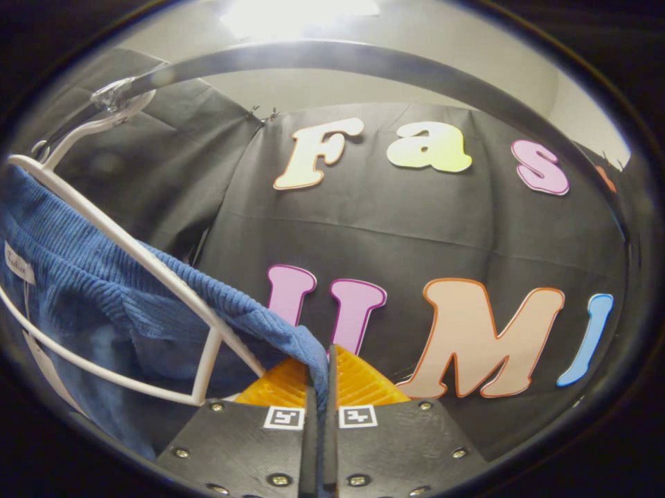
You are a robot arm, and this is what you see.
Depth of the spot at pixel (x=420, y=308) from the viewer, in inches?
about 15 in
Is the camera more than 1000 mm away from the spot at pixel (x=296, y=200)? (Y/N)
N
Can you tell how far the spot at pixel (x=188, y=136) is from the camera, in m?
about 0.60 m
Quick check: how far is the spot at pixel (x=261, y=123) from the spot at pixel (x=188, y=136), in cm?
about 46 cm
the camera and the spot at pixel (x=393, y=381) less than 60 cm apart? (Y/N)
Y
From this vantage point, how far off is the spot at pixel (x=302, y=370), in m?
about 0.10 m
